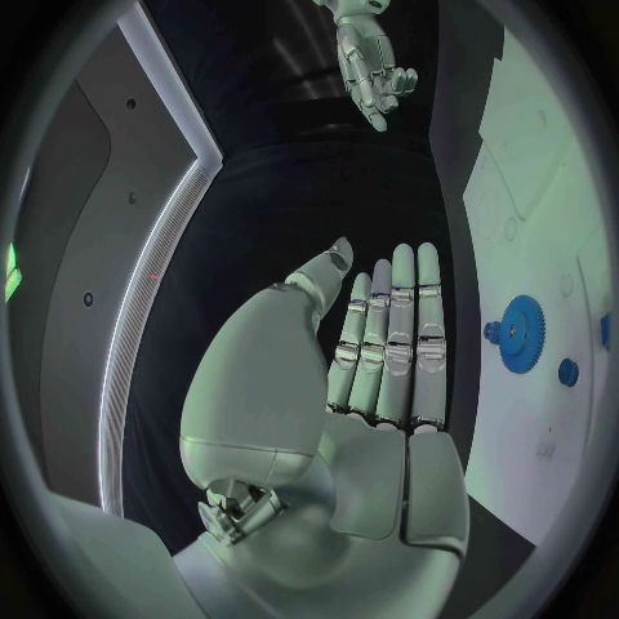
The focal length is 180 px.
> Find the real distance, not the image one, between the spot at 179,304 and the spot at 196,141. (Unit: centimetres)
123.4
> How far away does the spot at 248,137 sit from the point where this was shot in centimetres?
119.8
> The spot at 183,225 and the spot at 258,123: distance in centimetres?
90.5
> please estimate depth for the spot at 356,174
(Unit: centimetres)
83.4
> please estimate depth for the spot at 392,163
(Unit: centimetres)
80.2
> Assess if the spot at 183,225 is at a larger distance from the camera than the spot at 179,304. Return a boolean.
True
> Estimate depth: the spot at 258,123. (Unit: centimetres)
108.1
